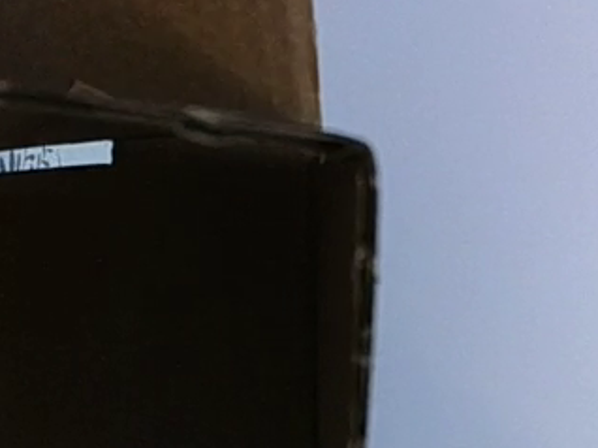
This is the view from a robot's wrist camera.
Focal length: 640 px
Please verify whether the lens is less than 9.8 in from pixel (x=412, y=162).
No
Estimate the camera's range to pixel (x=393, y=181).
The depth of pixel (x=393, y=181) is 22.3 in.
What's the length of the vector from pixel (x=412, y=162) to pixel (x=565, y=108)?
Pixel (x=412, y=162) and pixel (x=565, y=108) are 6.0 in apart.
